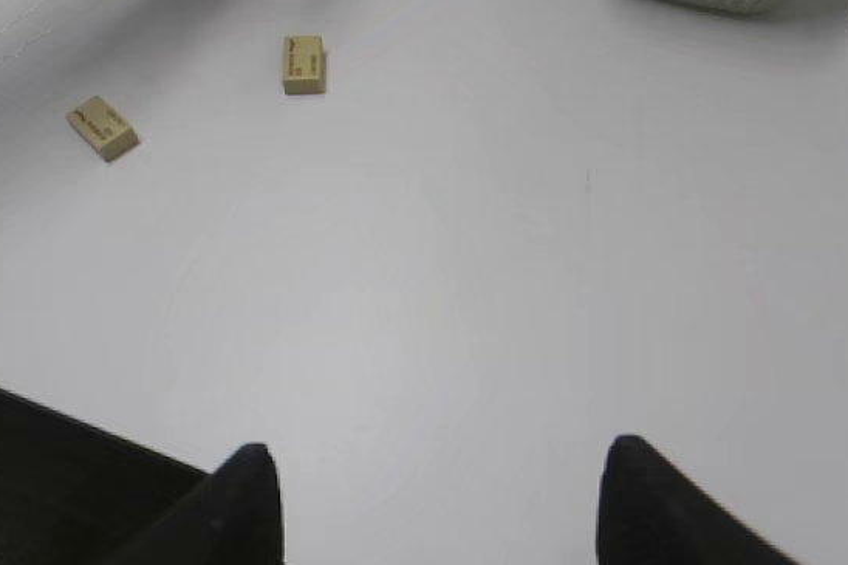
Should the arm shift up or down, in the image from its camera, to be aimed at the yellow eraser seen at (96, 119)?
up
Does the yellow eraser seen at (96, 119) appear on the right-hand side relative to the gripper?
no
Along the tool's pointing axis, how far past the tip is the yellow eraser seen at (96, 119)? [mm]
317 mm
